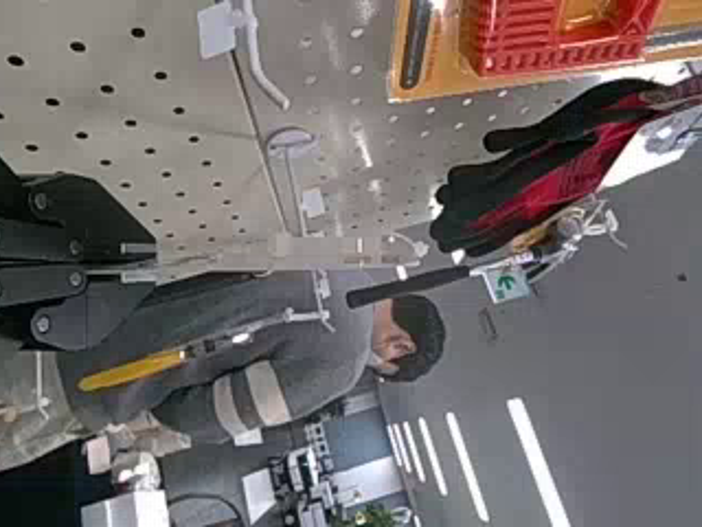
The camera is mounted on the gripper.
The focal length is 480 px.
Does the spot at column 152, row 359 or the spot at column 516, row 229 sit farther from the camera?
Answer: spot at column 152, row 359
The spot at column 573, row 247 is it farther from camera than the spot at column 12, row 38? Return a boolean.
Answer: True
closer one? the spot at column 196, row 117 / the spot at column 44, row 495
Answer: spot at column 196, row 117
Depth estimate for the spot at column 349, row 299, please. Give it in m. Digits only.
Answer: 0.502
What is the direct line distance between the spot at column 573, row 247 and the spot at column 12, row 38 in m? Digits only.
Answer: 0.473
